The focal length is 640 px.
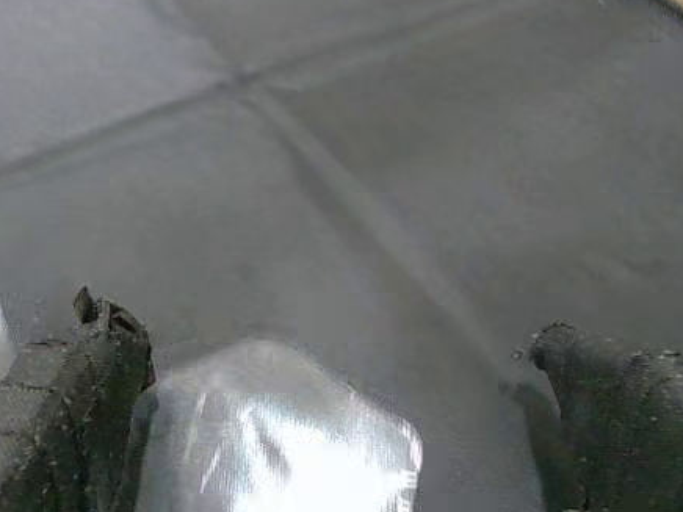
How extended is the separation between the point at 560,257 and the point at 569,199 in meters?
0.020

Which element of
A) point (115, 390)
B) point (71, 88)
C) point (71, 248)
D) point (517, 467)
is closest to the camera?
point (115, 390)

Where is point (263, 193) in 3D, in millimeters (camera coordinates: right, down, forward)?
(-20, -16, 167)

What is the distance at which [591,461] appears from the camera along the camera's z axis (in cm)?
8.9

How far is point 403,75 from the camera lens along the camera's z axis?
0.648 feet

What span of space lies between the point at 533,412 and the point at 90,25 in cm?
18.1

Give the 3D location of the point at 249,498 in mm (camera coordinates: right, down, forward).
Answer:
(-15, 41, 106)

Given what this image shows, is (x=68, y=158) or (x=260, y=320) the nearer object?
(x=260, y=320)

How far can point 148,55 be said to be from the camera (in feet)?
0.658

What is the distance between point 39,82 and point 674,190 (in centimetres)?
18.2

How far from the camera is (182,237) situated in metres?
0.156

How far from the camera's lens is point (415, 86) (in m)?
0.195

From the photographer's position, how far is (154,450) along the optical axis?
0.112 m

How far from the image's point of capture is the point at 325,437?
4.63 inches

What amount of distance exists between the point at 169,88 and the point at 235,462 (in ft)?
0.403

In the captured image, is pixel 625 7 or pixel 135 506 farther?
pixel 625 7

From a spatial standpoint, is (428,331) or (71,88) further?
(71,88)

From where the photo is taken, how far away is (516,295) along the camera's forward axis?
14.7 centimetres

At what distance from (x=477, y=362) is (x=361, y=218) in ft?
0.156

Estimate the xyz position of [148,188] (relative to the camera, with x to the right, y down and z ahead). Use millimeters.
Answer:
(-51, -17, 166)

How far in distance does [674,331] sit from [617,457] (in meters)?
0.070

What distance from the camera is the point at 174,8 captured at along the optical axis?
8.52 inches

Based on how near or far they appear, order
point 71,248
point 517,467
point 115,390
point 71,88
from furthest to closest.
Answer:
1. point 71,88
2. point 71,248
3. point 517,467
4. point 115,390
